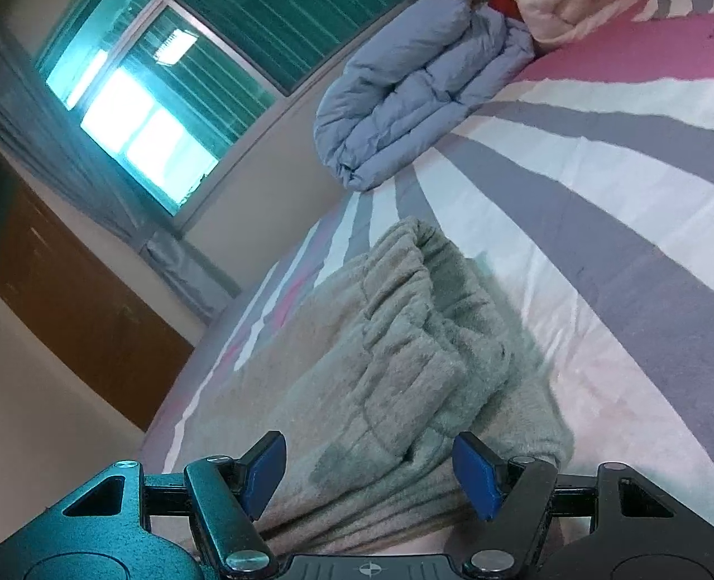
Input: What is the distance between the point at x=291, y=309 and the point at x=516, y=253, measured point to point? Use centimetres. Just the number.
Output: 40.8
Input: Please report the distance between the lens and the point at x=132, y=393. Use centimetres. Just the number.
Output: 226.1
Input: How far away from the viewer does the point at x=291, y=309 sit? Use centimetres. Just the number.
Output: 60.9
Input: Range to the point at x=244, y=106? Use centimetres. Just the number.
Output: 175.1
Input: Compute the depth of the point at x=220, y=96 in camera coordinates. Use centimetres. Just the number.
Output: 173.7
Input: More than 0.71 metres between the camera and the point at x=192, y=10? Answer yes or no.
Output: Yes.
